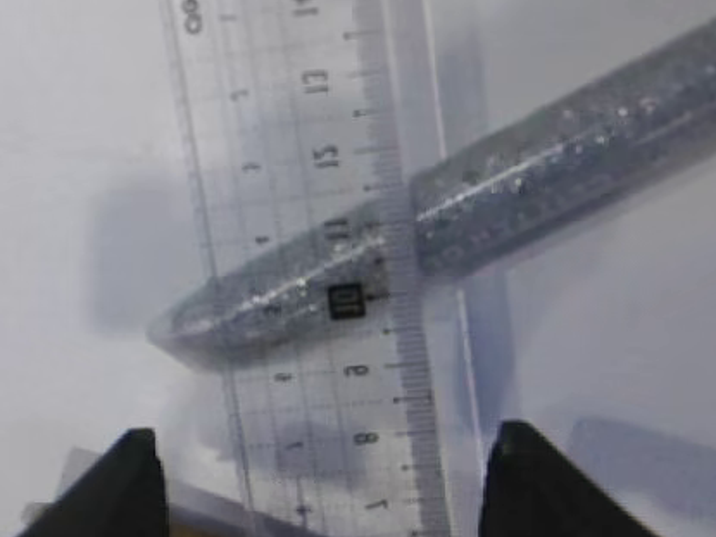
Measured from the camera, is point 35,109 farther than the silver glitter glue pen @ 584,140? yep
Measured from the camera, is point 225,463 farther than point 715,47? yep
how far away is point 520,273 from the camera in this shot
Give it in cm. 12.6
How far do you reckon point 715,47 is from the silver glitter glue pen @ 584,140? Give it in cm. 1.9
What's the range from the camera to point 573,403? Give it in cm. 12.8
Report the point-to-point distance between point 520,382 and point 573,403. Give it in cm. 0.8
